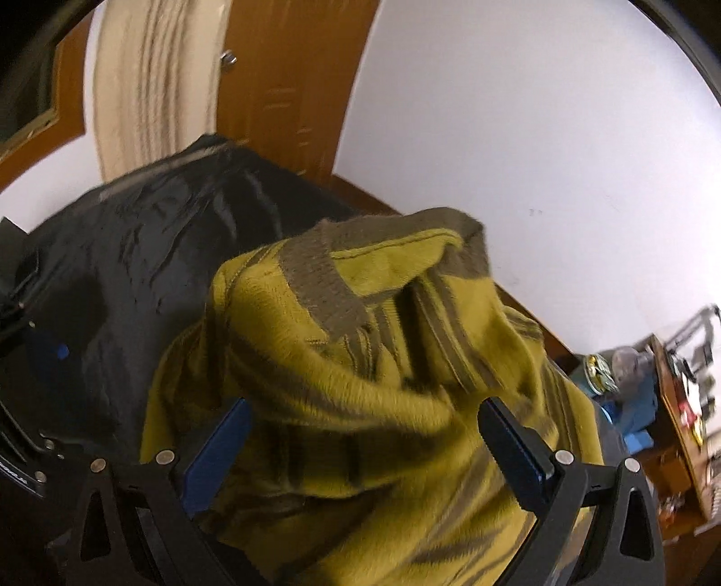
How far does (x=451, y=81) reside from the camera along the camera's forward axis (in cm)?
98.9

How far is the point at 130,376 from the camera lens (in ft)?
0.518

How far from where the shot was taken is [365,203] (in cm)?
169.9

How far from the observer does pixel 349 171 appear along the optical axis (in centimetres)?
167.6

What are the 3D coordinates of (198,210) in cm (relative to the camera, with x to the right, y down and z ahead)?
(-20.6, -12.7, 28.3)

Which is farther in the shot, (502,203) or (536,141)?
(502,203)

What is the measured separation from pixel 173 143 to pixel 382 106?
3.794 feet

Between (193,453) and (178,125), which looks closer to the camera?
(193,453)

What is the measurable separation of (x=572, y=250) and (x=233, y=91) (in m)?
1.648

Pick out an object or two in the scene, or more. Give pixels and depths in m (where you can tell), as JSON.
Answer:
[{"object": "white wall", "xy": [518, 113], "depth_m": 0.894}, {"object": "brown wooden door", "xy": [280, 81], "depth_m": 0.865}, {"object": "sweater", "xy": [361, 383]}, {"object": "grey-brown ribbed band", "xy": [325, 289]}, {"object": "cluttered wooden desk", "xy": [681, 406]}]

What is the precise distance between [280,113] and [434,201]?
0.939 metres

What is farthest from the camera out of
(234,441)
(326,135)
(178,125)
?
(326,135)

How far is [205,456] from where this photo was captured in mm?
63

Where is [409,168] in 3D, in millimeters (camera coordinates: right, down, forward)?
(247, -812, 1410)

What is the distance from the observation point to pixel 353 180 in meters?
1.701

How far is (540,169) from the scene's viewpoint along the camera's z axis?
97.6 cm

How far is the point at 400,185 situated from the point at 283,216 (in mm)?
1399

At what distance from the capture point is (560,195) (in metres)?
0.968
